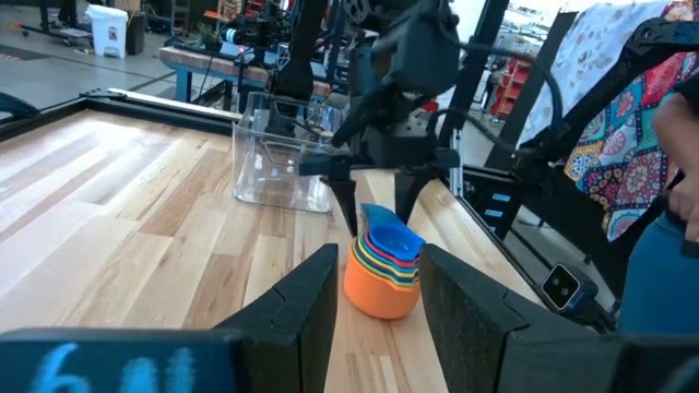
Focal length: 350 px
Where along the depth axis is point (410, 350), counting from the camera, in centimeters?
~32.3 cm
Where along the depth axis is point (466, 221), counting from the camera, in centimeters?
~62.5 cm
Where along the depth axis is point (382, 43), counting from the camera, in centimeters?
~30.9 cm
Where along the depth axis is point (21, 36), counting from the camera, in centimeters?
~470.9 cm
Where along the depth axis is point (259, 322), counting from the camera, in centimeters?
~5.9 cm
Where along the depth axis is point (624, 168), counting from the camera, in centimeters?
~222.2 cm
